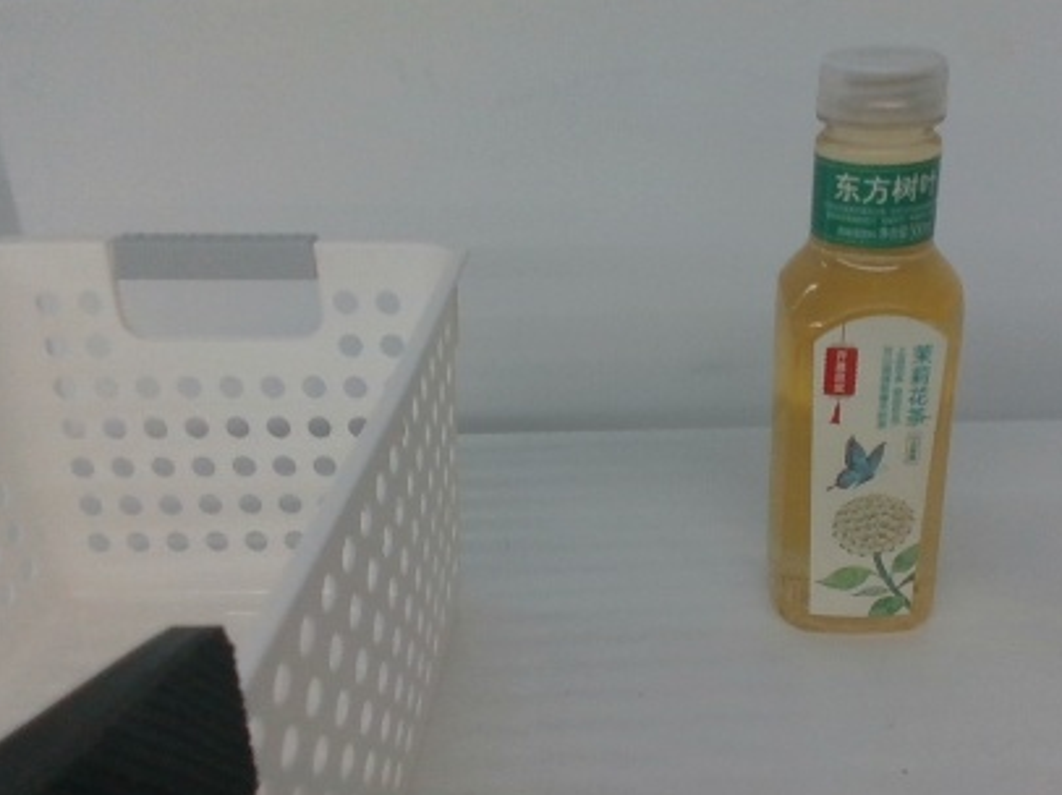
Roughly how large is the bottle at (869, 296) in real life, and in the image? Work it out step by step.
Real size: about 20.1 cm
Edges: (859, 632), (877, 49)
Size in the image = sqrt((877 - 859)^2 + (632 - 49)^2) = 583 px
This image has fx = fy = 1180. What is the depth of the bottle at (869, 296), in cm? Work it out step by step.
Depth = focal length * real size / size in the image = 1180 * 20.1 / 583 = 40.7 cm
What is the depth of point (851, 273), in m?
0.372
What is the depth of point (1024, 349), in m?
0.618
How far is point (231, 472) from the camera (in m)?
0.443
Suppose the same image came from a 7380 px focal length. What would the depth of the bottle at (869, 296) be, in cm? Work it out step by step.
Depth = focal length * real size / size in the image = 7380 * 20.1 / 583 = 254.4 cm
